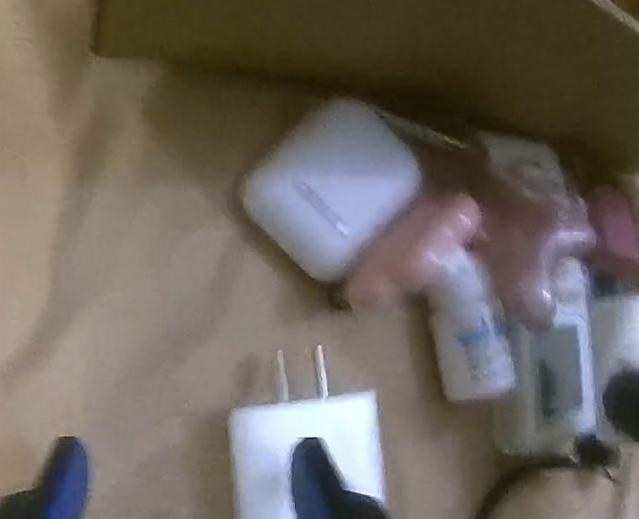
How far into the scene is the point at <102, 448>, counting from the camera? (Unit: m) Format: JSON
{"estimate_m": 0.132}
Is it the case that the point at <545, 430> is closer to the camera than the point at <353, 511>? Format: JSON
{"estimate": false}
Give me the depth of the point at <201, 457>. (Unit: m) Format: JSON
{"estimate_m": 0.142}
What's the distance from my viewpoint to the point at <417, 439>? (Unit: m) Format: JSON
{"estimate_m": 0.170}
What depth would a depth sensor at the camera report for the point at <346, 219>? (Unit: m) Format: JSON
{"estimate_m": 0.156}
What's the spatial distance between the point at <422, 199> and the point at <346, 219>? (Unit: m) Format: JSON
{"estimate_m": 0.031}
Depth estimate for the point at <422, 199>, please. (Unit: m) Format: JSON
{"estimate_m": 0.171}
